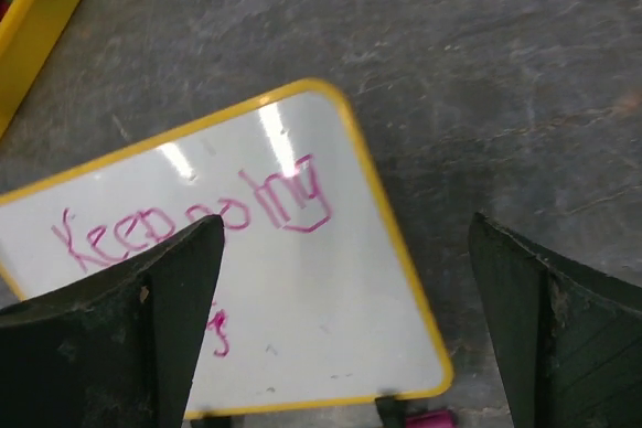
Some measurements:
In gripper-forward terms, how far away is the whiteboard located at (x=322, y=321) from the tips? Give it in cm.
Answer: 1.8
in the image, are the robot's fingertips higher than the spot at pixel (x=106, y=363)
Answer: yes
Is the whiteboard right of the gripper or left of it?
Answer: left
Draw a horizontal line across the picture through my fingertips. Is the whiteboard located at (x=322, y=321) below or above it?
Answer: below
